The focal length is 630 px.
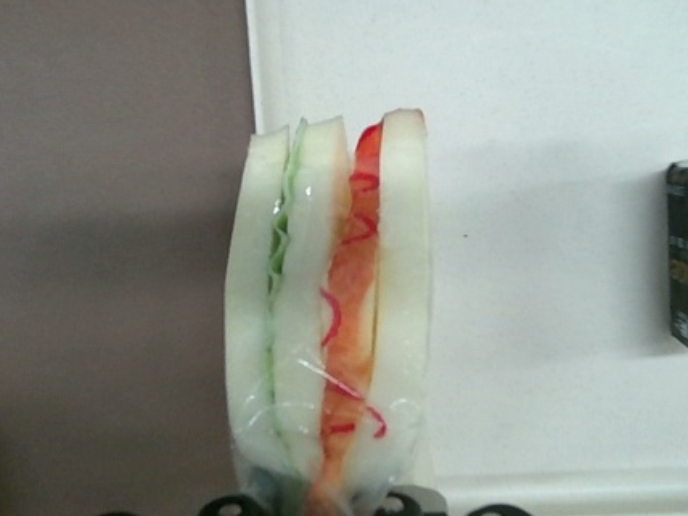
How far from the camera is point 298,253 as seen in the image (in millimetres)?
149

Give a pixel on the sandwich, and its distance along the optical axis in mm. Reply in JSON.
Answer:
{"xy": [327, 330], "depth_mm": 136}

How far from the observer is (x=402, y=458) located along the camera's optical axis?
0.123 meters

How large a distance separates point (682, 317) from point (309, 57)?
0.596 feet

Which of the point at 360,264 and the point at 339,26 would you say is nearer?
the point at 360,264

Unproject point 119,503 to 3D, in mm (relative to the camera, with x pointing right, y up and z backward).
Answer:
(-104, -115, -303)

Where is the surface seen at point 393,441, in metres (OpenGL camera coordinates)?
(0.010, -0.036, -0.123)

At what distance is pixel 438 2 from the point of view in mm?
245

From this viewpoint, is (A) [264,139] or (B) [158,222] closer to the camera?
(A) [264,139]

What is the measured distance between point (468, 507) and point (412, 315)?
0.596 feet

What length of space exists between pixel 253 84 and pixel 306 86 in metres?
0.021

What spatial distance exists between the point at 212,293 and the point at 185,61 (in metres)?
0.098

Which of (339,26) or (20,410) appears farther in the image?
(20,410)

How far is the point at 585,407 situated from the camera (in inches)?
10.51

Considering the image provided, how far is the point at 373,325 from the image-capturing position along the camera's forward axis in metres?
0.135

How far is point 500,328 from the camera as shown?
0.265 meters

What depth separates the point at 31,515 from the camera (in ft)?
1.013

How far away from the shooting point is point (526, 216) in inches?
10.06
